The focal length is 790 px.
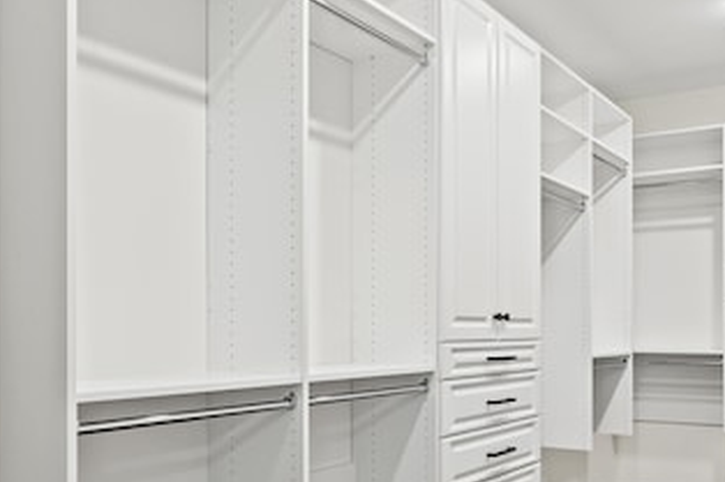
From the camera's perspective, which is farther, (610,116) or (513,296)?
(610,116)

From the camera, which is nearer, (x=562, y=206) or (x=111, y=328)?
(x=111, y=328)

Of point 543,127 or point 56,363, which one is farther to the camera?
point 543,127

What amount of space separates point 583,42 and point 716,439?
2.58 meters

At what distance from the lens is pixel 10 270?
1701 millimetres

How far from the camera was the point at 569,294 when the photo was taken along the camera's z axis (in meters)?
3.93

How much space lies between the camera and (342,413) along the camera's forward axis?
274 cm

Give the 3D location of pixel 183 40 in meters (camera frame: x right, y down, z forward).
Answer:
(-0.48, -0.54, 2.36)

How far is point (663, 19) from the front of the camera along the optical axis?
398cm

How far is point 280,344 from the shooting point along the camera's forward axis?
212 centimetres

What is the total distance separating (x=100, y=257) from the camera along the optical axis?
82.5 inches

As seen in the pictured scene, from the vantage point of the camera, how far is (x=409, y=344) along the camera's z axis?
2.67 meters

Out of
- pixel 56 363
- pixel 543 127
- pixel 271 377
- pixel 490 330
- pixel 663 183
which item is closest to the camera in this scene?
pixel 56 363

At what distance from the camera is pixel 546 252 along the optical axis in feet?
13.3

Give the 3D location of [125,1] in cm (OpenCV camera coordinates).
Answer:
(-59, -60, 223)

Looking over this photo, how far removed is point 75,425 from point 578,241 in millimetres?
2897

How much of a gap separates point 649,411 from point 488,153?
282 cm

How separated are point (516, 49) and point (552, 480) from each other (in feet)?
7.91

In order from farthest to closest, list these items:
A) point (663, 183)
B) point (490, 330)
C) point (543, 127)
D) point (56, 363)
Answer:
point (663, 183)
point (543, 127)
point (490, 330)
point (56, 363)

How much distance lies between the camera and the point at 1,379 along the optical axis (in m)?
1.68

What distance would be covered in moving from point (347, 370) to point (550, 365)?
1.93 metres

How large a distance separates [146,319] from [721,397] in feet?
12.5

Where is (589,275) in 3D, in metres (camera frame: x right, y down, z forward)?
(1.16, 0.17, 3.89)
